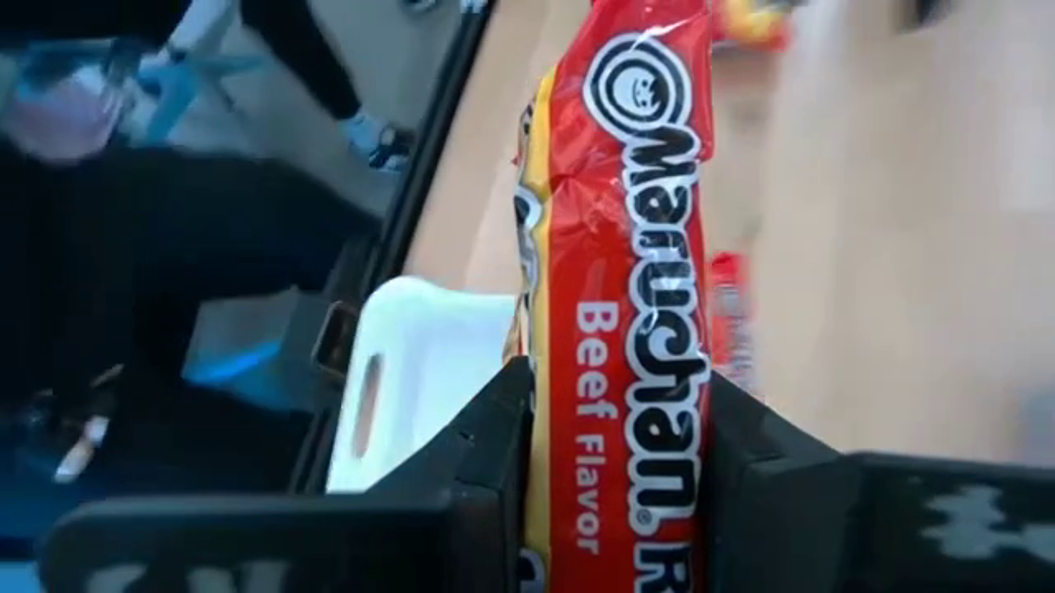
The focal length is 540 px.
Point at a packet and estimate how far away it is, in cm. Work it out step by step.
Location: (617, 139)
Endpoints: (522, 295), (705, 297)
Apparent span = sqrt((705 - 522)**2 + (297 - 295)**2) = 183 px
Actual span ~ 2.6 cm
Depth = focal length * actual span / apparent span = 540 * 2.6 / 183 = 7.7 cm
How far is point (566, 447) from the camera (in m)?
0.07
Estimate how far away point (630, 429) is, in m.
0.07
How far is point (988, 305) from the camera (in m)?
0.31
